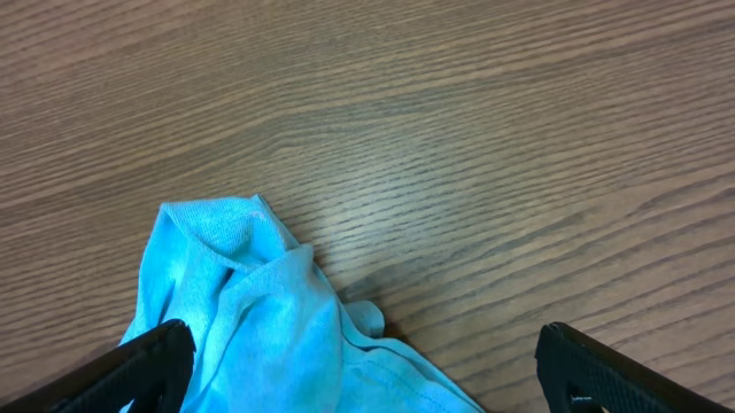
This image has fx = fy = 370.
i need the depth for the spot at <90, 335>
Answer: 208 millimeters
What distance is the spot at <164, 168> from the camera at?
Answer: 223 millimeters
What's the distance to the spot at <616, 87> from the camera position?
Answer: 214 millimeters
